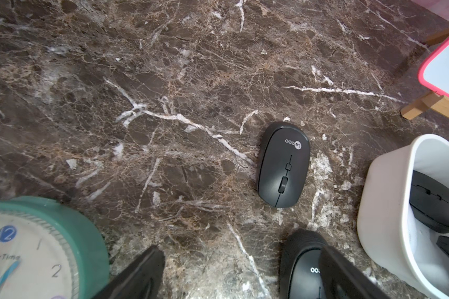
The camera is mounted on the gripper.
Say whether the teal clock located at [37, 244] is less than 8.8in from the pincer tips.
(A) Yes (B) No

(A)

